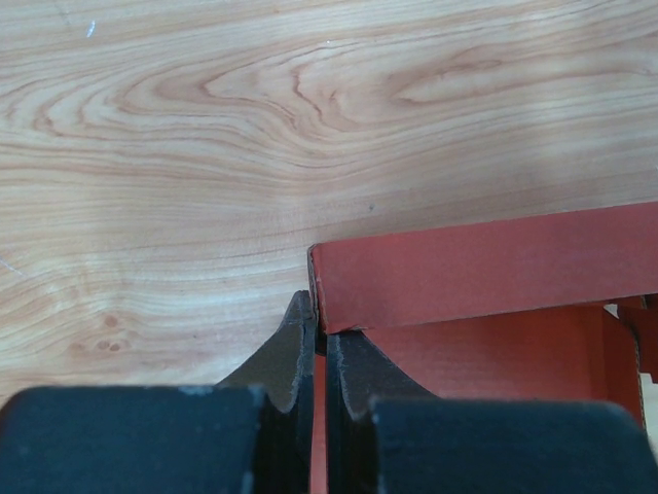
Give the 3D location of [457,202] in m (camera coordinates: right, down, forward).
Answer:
(0.054, -0.019, 0.189)

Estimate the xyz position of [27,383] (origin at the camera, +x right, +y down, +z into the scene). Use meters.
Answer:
(-0.132, 0.060, 0.191)

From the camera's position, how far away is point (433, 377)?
185 mm

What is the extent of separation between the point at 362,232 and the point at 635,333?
0.109 metres

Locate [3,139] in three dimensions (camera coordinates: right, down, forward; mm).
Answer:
(-144, -48, 194)

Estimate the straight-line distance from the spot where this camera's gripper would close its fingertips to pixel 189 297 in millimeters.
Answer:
71

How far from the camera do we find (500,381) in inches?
7.24

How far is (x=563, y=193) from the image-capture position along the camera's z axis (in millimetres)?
189

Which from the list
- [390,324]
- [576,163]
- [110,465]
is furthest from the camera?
[576,163]

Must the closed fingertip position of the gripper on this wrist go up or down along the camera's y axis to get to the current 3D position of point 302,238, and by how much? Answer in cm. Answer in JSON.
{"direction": "up", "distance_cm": 2.3}

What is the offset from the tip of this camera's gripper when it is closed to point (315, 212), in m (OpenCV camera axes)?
(-0.003, -0.034, 0.041)

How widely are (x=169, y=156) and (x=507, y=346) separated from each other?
16.4 centimetres

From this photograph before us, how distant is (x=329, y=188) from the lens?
7.51 inches

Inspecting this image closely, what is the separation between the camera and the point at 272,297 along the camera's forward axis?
0.623 ft

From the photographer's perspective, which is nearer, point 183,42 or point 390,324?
point 390,324

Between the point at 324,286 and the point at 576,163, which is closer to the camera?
the point at 324,286

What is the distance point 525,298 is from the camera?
10.4cm

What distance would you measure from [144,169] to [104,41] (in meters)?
0.060

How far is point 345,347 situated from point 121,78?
0.165 metres

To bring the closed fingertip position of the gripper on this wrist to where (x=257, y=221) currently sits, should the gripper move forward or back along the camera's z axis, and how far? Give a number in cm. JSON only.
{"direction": "forward", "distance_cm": 4.2}

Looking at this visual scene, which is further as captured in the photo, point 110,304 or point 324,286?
point 110,304

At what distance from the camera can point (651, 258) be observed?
0.342ft

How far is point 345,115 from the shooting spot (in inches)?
7.53

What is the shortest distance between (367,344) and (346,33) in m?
0.146

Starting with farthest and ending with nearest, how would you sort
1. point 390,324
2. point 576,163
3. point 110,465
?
point 576,163 > point 390,324 > point 110,465

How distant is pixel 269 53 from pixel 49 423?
188mm

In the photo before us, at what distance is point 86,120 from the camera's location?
19.3 cm
